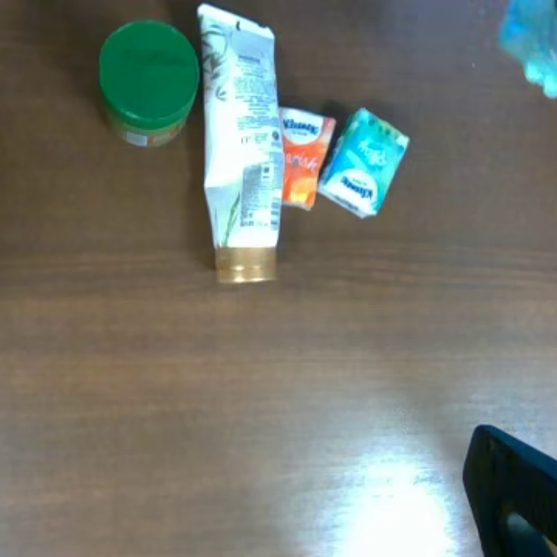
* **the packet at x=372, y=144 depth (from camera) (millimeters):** 412
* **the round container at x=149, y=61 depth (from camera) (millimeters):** 327
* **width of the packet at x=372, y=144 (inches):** 2.1
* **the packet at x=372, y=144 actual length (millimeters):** 76
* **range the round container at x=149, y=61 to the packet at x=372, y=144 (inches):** 7.6
